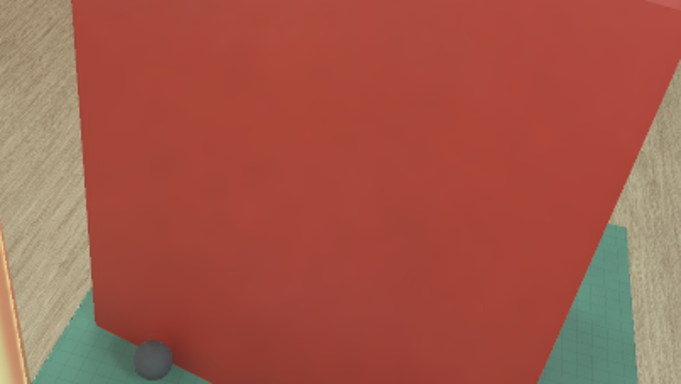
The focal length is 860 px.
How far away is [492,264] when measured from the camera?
62.9 cm

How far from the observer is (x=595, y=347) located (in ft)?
3.204

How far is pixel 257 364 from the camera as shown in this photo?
0.812 metres

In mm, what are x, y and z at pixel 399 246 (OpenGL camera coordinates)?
(43, -41, -656)

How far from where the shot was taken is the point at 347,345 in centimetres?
74.3

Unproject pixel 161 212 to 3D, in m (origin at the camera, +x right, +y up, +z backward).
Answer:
(-0.159, -0.018, -0.752)

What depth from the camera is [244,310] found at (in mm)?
777

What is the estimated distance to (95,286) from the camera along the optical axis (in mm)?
859

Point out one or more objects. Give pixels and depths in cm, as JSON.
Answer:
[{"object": "ball", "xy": [152, 361], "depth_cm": 83.0}]

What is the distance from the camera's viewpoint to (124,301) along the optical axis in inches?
33.52

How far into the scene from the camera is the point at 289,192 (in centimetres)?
67.3
